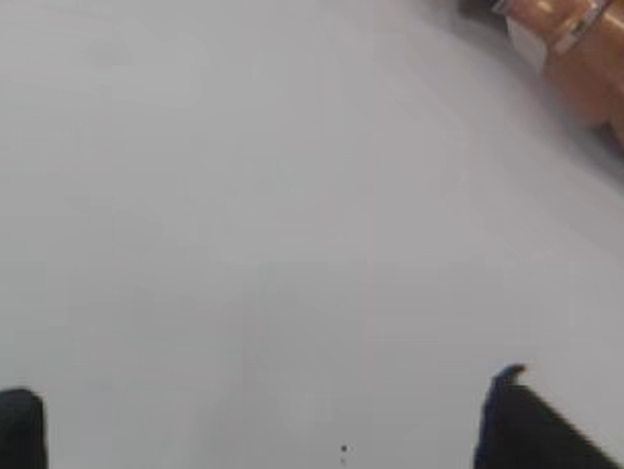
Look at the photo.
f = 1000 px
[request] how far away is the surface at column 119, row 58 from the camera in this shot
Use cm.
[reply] Depth: 28.8 centimeters.
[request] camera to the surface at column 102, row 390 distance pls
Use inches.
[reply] Around 11.6 inches.
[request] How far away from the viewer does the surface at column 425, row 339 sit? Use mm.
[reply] Roughly 311 millimeters from the viewpoint.
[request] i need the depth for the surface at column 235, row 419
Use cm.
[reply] Maybe 30.3 centimeters.
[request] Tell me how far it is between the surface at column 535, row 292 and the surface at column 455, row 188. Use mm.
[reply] I get 41 millimeters.
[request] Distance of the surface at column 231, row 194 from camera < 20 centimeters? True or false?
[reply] false
